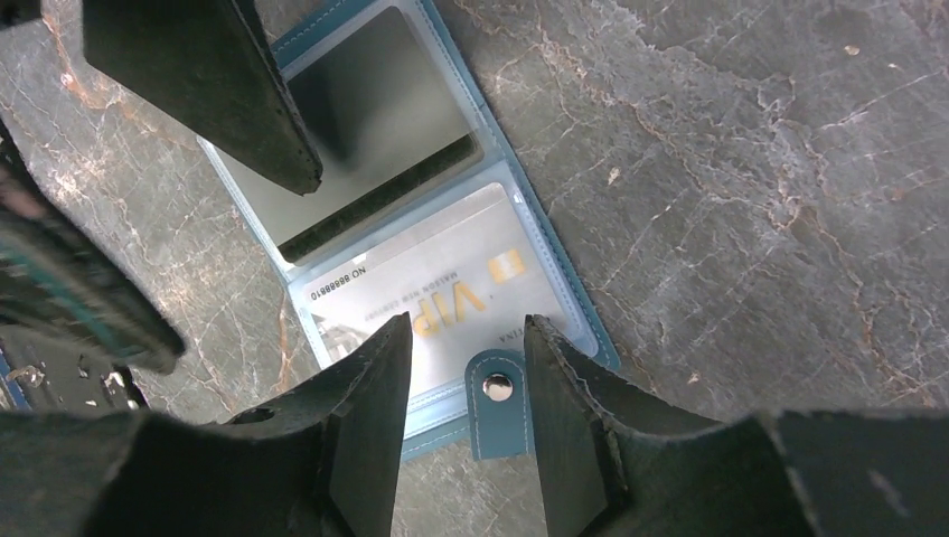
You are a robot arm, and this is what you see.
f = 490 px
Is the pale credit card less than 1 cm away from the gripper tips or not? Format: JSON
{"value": false}
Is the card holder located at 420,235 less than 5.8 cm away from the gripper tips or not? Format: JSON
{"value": true}
